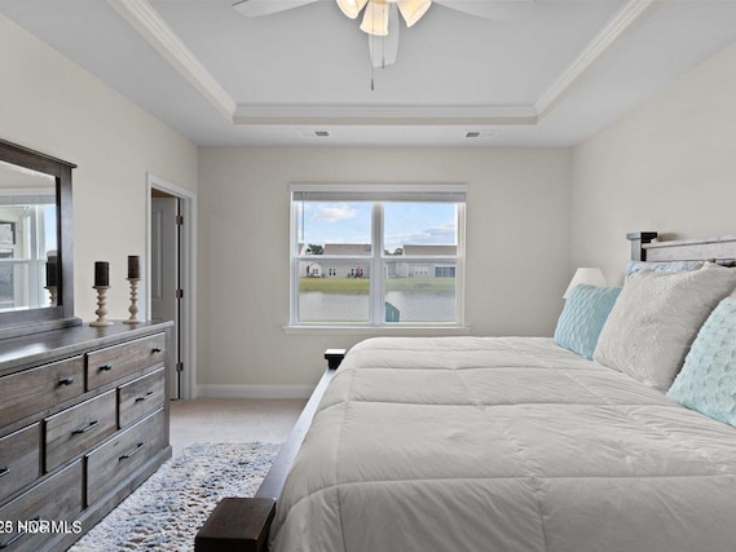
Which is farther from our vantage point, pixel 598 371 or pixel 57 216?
pixel 57 216

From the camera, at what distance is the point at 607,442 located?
3.95 feet

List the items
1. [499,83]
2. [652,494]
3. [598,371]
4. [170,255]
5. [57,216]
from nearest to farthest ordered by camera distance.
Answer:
1. [652,494]
2. [598,371]
3. [57,216]
4. [499,83]
5. [170,255]

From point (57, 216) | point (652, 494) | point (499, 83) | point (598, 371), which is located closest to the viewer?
point (652, 494)

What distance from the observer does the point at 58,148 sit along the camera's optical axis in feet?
8.61

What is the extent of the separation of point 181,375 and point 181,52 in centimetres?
297

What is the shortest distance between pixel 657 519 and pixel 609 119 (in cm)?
343

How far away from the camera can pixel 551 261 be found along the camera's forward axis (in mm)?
4503

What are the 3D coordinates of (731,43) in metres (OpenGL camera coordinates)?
(1.93, 1.24, -2.37)

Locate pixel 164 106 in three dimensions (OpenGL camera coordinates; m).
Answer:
(-1.52, 1.27, -3.45)

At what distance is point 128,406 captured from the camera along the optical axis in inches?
100

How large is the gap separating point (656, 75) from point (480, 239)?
205cm

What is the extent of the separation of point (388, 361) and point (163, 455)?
5.72 feet

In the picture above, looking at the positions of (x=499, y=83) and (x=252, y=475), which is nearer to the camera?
(x=252, y=475)

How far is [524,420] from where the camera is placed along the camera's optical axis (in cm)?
138

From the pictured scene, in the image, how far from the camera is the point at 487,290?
4527 millimetres

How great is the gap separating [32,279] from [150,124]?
1.73 meters

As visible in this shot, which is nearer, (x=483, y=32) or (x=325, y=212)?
(x=483, y=32)

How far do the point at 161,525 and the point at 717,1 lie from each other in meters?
3.61

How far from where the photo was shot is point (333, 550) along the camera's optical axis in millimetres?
1005

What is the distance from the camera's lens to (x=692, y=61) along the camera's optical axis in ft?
8.48

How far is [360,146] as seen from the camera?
14.8ft

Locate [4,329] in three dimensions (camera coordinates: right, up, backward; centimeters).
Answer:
(-167, -24, -214)
